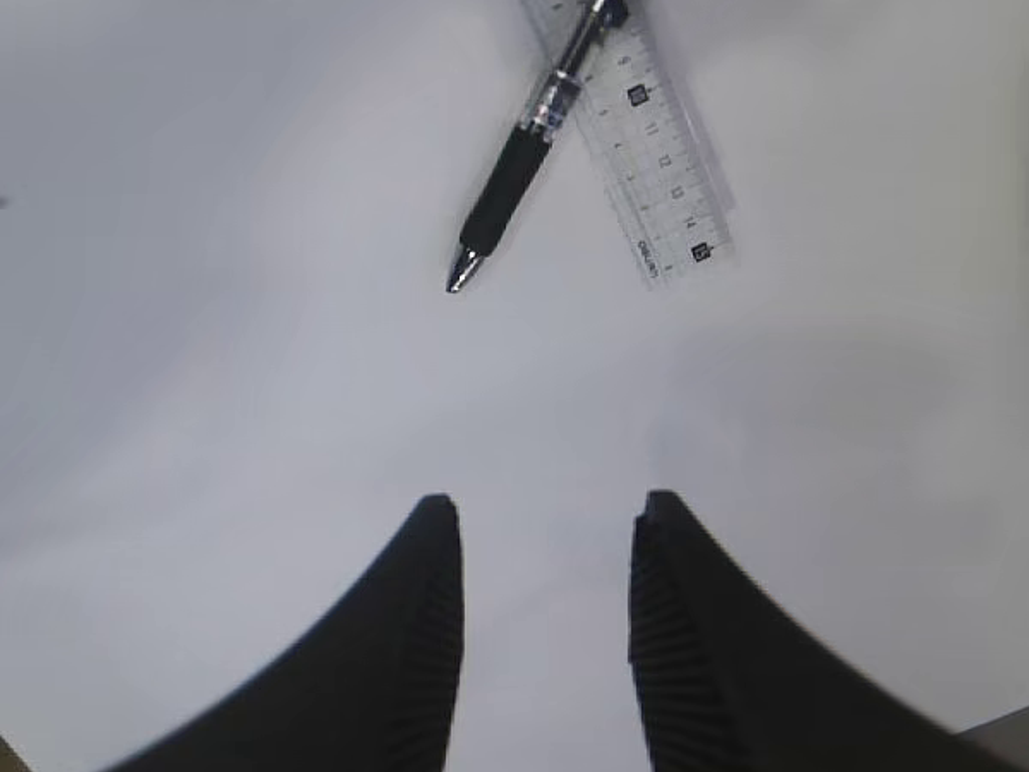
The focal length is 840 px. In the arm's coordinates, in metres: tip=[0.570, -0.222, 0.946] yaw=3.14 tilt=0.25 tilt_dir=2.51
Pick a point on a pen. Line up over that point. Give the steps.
Pen: pixel (542, 117)
Going straight down, the gripper lands at: (429, 155)
Gap right in the image ~ 0.032 m
Gap up in the image ~ 0.011 m
Image right, in the arm's axes = (cos(yaw), sin(yaw)) = (cos(3.14), sin(3.14)) = (-1.000, 0.002)
Image up, in the arm's axes = (-sin(yaw), cos(yaw)) = (-0.002, -1.000)
Move = gap right * image right + gap up * image up = 0.032 * (-1.000, 0.002) + 0.011 * (-0.002, -1.000) = (-0.032, -0.011) m
New position = tip + move = (0.570, -0.222) + (-0.032, -0.011) = (0.538, -0.233) m
Length of the move = sqrt((-0.032)**2 + (-0.011)**2) = 0.034 m
Already lined up (within 0.02 m)? 0.034 >= 0.02, so no
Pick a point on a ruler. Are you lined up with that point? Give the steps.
Ruler: pixel (669, 194)
Going straight down, the gripper lands at: (429, 155)
Gap right in the image ~ 0.068 m
Gap up in the image ~ -0.011 m
Image right, in the arm's axes = (cos(yaw), sin(yaw)) = (cos(3.14), sin(3.14)) = (-1.000, 0.002)
Image up, in the arm's axes = (-sin(yaw), cos(yaw)) = (-0.002, -1.000)
Move = gap right * image right + gap up * image up = 0.068 * (-1.000, 0.002) + (-0.011) * (-0.002, -1.000) = (-0.068, 0.011) m
New position = tip + move = (0.570, -0.222) + (-0.068, 0.011) = (0.502, -0.211) m
Length of the move = sqrt((-0.068)**2 + 0.011**2) = 0.069 m
Lined up (within 0.02 m)? 0.069 >= 0.02, so no
